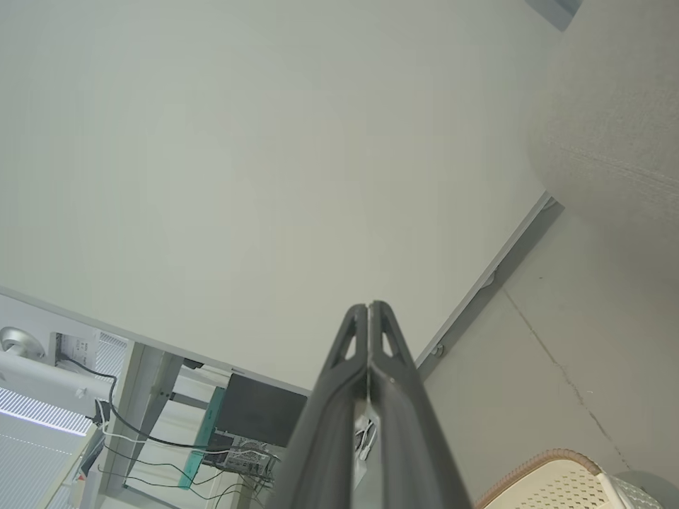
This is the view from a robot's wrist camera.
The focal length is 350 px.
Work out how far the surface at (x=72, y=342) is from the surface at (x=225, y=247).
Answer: 24.7 in.
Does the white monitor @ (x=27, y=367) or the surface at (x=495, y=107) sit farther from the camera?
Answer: The white monitor @ (x=27, y=367).
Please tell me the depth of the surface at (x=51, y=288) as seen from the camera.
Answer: 29.2 in.
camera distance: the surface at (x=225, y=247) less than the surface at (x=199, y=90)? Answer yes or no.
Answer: No.
